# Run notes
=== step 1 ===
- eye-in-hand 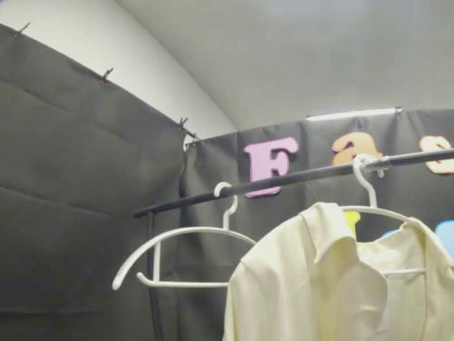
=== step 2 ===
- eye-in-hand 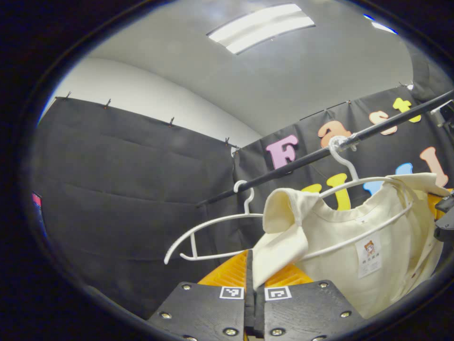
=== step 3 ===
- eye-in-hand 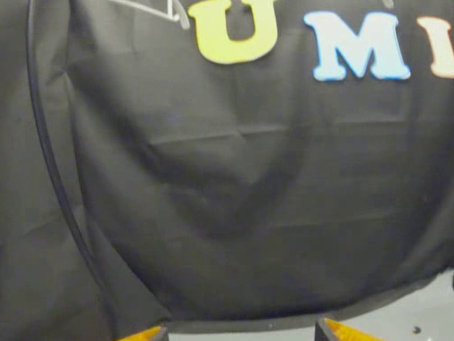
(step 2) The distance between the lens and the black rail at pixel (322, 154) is 0.25 m.
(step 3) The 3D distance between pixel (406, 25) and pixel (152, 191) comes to 0.96 m.
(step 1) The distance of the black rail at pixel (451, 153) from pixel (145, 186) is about 1.17 m.
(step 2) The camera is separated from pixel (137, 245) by 0.61 m.
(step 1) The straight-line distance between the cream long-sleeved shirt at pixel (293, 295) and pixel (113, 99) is 1.34 m.
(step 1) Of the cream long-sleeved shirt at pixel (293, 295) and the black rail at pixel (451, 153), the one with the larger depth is the black rail.
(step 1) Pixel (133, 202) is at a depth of 1.11 m.
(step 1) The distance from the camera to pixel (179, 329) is 1.00 m.
